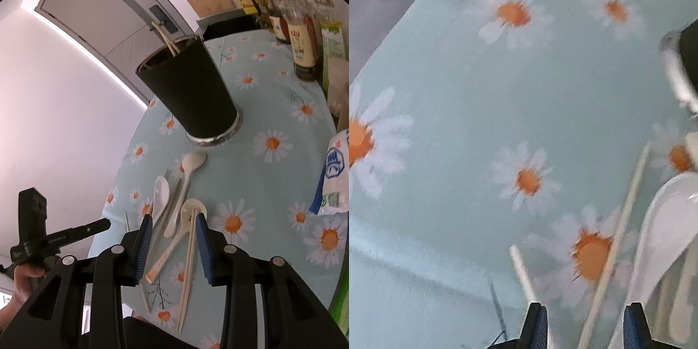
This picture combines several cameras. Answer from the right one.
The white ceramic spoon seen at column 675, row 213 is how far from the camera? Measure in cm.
About 20.0 cm from the camera.
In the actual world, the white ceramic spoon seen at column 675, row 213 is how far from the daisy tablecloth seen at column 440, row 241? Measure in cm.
They're about 12.8 cm apart.
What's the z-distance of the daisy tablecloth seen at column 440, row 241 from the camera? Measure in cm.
It's 16.4 cm away.
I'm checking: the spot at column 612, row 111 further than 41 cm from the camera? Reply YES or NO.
NO
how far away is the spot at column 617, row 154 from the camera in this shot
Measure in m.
Close to 0.224 m.
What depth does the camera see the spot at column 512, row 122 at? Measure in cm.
20.3 cm from the camera.
